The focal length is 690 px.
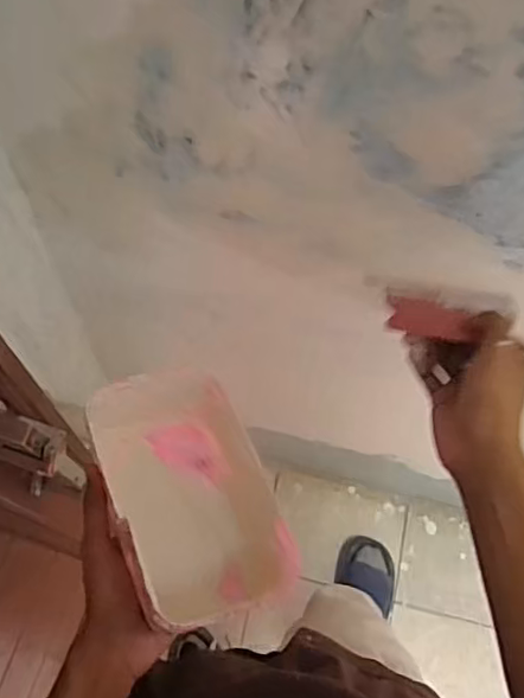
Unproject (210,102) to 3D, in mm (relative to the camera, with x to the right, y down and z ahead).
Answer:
(-41, -186, 524)

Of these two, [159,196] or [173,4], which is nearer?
[173,4]

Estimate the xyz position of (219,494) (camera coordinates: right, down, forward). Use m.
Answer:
(-0.036, 0.120, 0.566)

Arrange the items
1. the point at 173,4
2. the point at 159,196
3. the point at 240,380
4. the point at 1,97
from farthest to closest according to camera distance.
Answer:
1. the point at 240,380
2. the point at 159,196
3. the point at 1,97
4. the point at 173,4

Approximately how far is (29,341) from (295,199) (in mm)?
392

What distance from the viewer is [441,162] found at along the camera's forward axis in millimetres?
527

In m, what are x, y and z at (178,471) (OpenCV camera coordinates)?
(-0.071, 0.101, 0.567)

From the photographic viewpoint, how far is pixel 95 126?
1.920 ft

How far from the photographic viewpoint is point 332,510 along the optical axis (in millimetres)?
1557

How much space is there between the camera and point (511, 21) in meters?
0.406

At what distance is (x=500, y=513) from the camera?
1.553ft

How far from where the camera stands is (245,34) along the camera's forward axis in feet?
1.486

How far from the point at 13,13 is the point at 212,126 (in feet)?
0.541

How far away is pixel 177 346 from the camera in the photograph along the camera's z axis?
3.013 ft

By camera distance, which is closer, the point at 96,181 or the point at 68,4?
the point at 68,4

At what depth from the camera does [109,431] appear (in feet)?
1.812

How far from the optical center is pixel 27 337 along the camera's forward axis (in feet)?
2.677

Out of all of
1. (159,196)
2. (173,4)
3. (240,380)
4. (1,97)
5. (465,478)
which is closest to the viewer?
(173,4)

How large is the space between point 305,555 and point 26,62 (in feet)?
4.117

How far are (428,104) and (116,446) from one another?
344 mm

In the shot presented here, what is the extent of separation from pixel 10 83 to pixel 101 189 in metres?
0.139

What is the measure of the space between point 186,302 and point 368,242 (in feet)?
0.983
